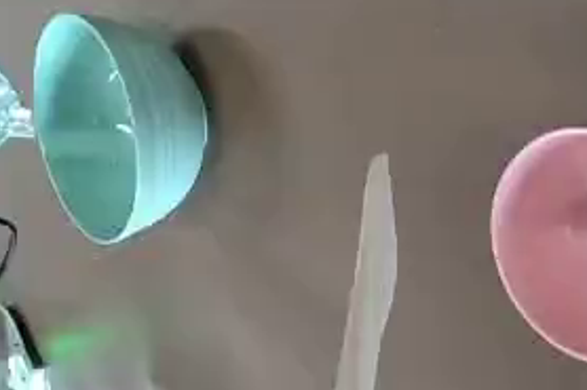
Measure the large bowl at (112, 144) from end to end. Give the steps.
True size ≈ 18.6 cm
Edge pixels: (80, 15), (157, 221)
Size in the image = √((157 − 80)² + (221 − 15)²) = 220 px
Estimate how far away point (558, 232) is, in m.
0.452
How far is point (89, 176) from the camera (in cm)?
77.0
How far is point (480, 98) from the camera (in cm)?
50.4
